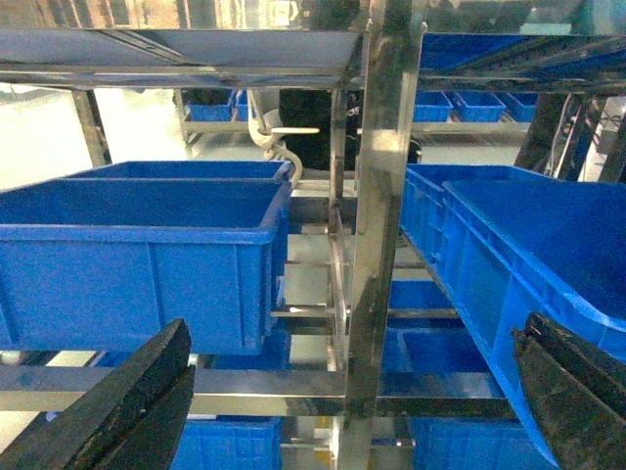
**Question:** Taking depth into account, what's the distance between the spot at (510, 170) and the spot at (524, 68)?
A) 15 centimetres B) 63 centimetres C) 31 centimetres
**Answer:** B)

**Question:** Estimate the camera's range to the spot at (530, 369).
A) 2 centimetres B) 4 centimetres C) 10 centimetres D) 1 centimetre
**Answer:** C)

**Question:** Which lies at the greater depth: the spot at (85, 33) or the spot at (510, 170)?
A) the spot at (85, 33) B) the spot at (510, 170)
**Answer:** B)

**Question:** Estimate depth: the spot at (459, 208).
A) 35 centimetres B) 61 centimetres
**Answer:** B)

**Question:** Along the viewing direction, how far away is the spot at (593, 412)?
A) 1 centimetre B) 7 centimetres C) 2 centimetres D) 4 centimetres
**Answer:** B)

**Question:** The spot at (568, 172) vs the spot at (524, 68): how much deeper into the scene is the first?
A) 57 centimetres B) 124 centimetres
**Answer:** A)

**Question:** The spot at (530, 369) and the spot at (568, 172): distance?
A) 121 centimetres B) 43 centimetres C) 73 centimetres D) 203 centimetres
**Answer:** A)

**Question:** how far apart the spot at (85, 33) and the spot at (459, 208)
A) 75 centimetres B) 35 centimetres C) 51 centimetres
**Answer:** C)

